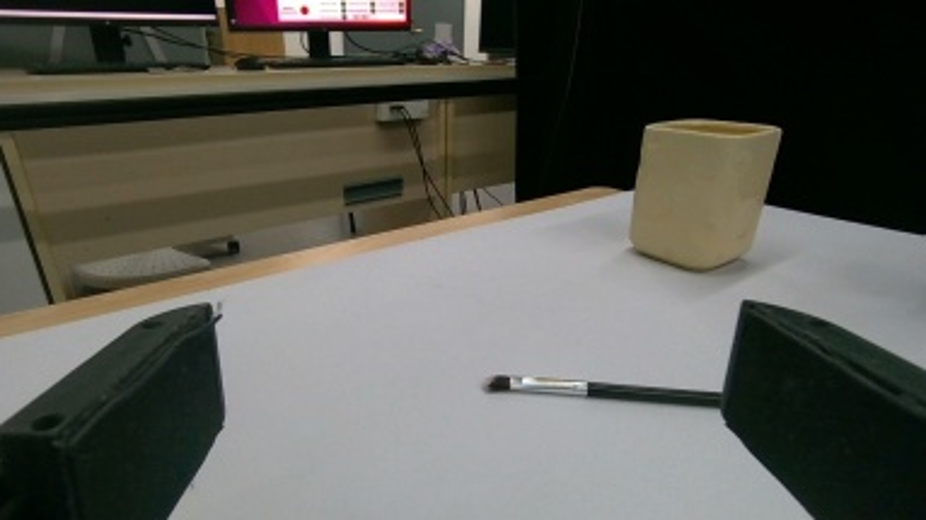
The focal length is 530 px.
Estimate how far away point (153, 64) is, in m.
1.434
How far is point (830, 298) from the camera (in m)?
0.380
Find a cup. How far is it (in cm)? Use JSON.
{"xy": [702, 192], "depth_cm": 40.0}
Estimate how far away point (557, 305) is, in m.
0.377
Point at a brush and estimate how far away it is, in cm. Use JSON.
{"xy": [605, 390], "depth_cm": 27.7}
